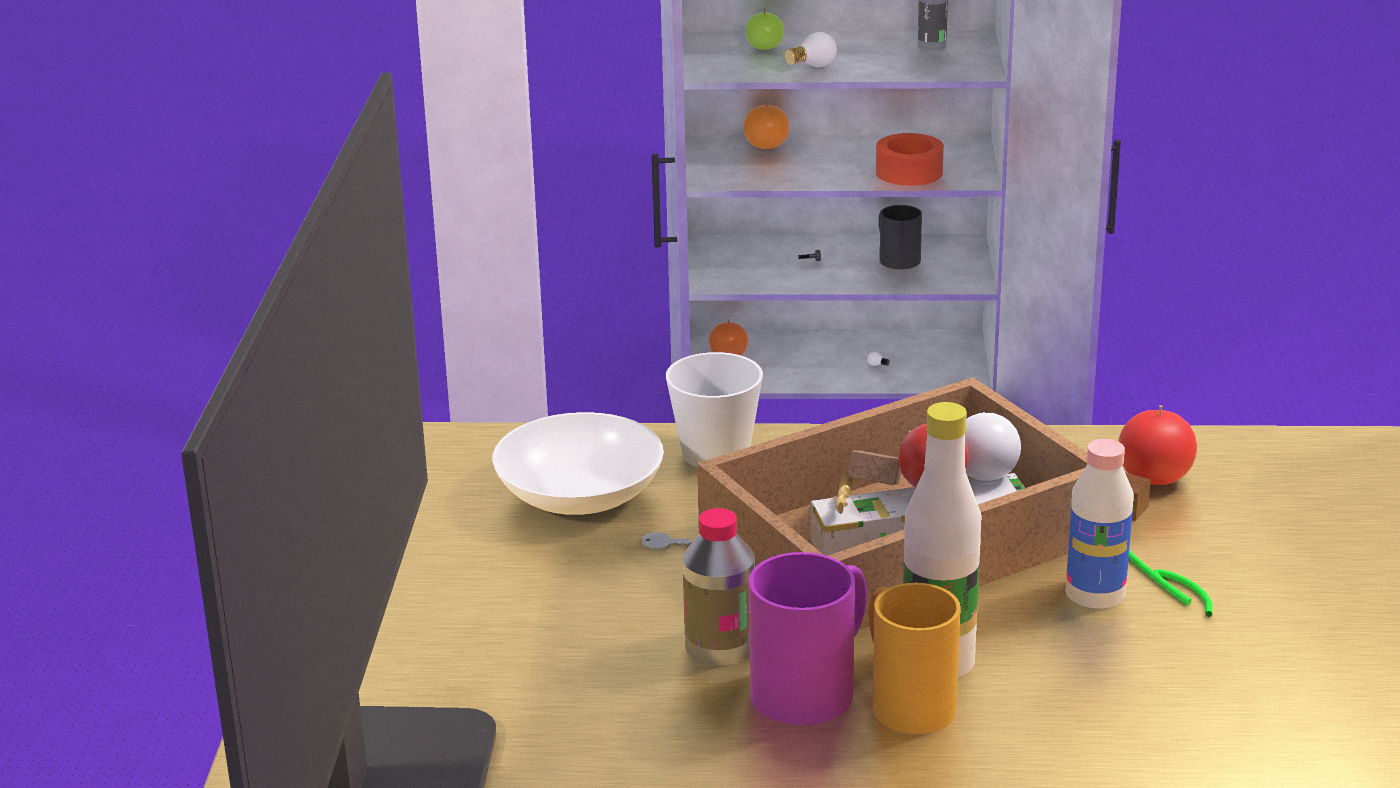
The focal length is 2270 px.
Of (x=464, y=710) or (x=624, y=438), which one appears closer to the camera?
(x=464, y=710)

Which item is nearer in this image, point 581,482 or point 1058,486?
point 1058,486

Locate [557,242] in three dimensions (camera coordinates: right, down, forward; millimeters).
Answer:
(-280, -297, 4460)

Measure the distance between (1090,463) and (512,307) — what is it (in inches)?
64.94

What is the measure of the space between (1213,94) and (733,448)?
3.254m

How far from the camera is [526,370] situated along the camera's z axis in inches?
135.77

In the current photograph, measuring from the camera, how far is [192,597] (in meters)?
3.366

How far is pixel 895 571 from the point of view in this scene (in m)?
1.894

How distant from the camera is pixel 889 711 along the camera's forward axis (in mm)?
1771

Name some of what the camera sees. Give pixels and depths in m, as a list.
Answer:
- key [661, 541]: 2.022 m
- box [874, 467]: 1.998 m

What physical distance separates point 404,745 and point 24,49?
4.174 meters

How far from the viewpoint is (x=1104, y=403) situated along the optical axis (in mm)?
3836

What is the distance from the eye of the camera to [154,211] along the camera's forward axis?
182.47 inches

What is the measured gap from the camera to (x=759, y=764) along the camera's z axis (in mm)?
1742

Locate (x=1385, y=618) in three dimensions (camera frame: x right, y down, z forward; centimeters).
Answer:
(57.3, 18.8, 189.9)

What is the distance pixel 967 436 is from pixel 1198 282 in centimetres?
236.4

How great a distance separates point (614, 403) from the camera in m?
3.871

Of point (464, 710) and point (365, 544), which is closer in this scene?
point (365, 544)
